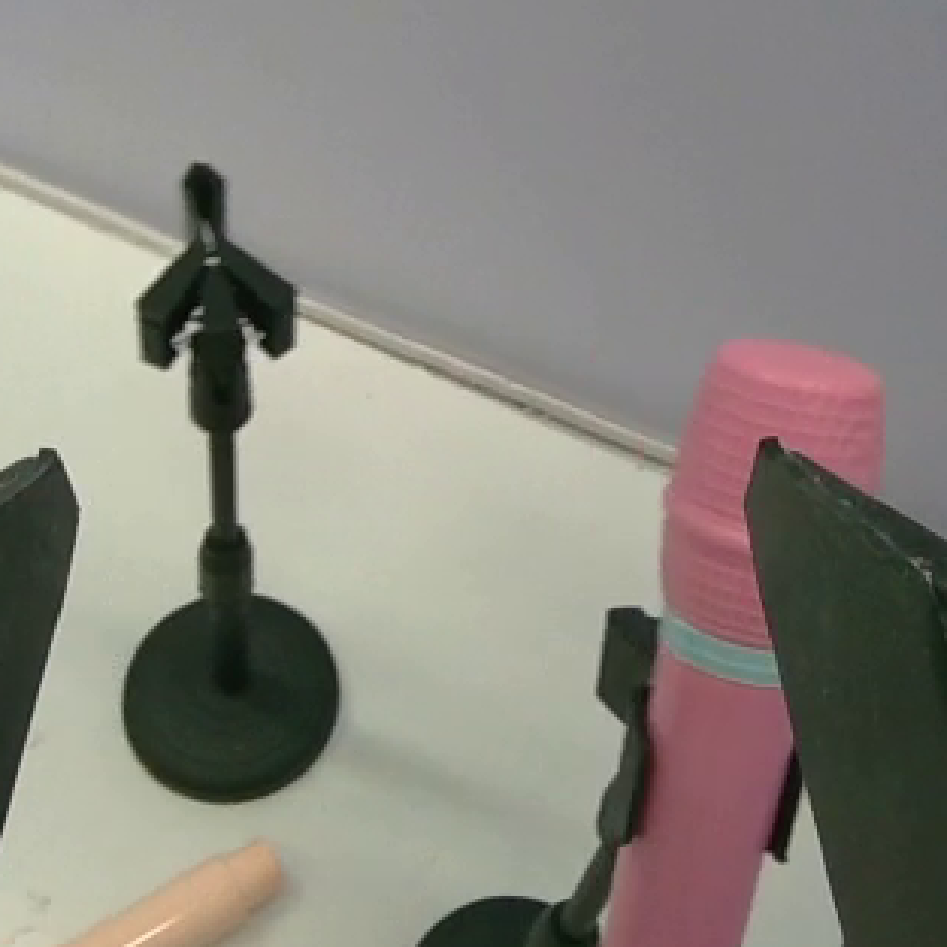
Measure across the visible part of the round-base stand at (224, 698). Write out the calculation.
True size ≈ 10.6 cm
Edges: (125, 698), (337, 698)
Apparent size = 337 - 125 = 212 px
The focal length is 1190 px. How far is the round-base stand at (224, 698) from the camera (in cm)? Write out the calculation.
Depth = focal length × true size / apparent size = 1190 × 10.6 / 212 = 59.5 cm
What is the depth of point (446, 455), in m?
0.737
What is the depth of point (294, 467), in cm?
71.7
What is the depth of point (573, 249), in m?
0.704
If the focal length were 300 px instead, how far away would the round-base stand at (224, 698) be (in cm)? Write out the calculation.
Depth = focal length × true size / apparent size = 300 × 10.6 / 212 = 15.0 cm
